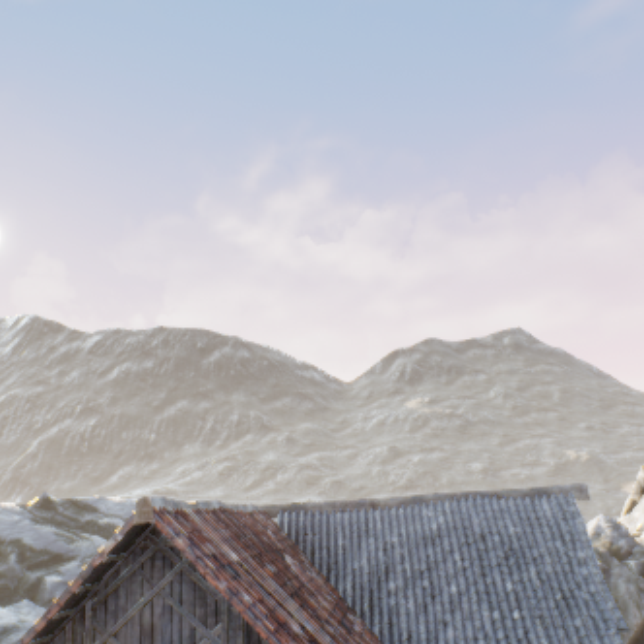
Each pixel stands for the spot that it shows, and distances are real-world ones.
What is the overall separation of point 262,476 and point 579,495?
6662cm

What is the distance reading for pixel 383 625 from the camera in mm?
12816

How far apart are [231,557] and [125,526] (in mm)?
1828

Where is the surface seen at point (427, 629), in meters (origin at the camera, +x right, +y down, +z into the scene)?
(2.08, 6.27, 12.63)

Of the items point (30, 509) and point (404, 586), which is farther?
point (30, 509)

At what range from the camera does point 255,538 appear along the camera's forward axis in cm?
1158

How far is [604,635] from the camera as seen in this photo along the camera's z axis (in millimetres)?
12144

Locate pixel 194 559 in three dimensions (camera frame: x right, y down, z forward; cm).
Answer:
(-167, 313, 795)

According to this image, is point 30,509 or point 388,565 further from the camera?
point 30,509

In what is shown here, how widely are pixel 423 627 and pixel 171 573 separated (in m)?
6.41

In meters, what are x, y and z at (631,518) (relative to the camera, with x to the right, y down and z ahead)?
(11.36, 7.45, 23.64)

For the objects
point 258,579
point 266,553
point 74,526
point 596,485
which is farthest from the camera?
point 596,485

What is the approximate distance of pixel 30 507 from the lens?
91.2 ft

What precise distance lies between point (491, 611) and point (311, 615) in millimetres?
4806

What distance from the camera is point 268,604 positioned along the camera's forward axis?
8.46 m

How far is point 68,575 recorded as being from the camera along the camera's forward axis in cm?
2375

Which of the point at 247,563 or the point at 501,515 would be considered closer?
the point at 247,563

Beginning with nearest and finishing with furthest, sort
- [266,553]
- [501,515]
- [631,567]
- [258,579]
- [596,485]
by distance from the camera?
[258,579] < [266,553] < [501,515] < [631,567] < [596,485]

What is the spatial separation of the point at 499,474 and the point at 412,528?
66219mm

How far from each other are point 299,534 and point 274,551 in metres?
3.04

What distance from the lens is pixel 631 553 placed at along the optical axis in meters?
22.4

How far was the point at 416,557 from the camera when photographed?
14017mm

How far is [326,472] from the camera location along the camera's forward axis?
260 ft
